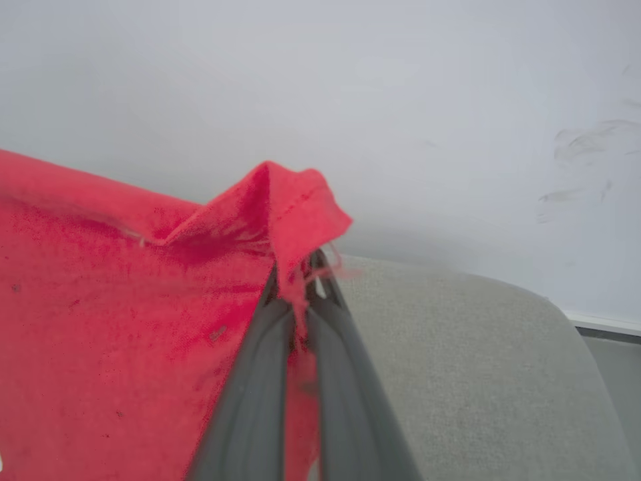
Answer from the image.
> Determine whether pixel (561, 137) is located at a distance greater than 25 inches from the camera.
no
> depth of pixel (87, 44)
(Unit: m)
0.375 metres
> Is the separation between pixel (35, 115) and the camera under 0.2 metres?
no
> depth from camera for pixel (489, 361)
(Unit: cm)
31.9 centimetres
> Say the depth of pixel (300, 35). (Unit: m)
0.352 metres
